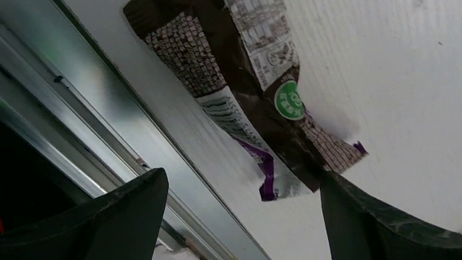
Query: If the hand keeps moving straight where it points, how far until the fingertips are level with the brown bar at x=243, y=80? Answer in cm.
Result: 1.7
